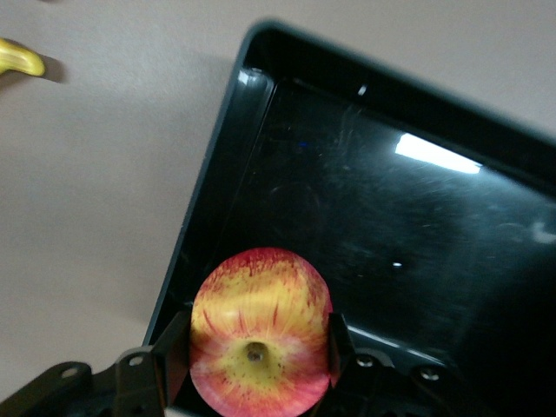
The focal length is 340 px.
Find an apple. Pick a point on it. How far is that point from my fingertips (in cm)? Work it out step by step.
Where the fingertips would meet: pixel (259, 339), depth ≈ 16.4 cm
Apple: pixel (263, 306), depth ≈ 13.1 cm
Forward = object depth - fingertip depth = 13.1 - 16.4 = -3.3 cm
Right of the fingertips ≈ 0.4 cm
Down from the fingertips ≈ -2.6 cm
Total distance = sqrt(forward^2 + right^2 + down^2) = sqrt((-3.3)^2 + 0.4^2 + (-2.6)^2) = 4.2 cm
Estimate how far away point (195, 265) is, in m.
0.259
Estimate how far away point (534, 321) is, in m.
0.294
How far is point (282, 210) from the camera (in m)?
0.288
